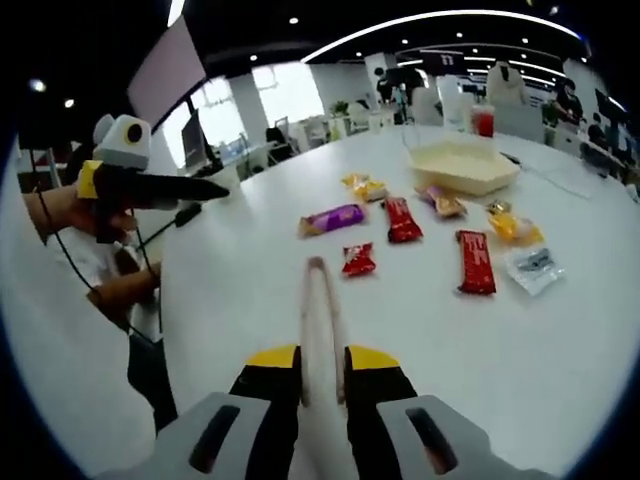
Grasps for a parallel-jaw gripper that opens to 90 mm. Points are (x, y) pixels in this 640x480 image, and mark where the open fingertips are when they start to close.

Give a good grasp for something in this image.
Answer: [[379, 221], [418, 215]]

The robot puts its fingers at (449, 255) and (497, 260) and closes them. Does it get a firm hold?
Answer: Yes

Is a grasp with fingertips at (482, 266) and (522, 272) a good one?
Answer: No

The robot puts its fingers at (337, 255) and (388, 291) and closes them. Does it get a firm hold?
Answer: No

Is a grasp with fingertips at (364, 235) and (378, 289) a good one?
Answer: Yes

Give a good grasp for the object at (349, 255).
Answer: [[320, 270], [396, 256]]

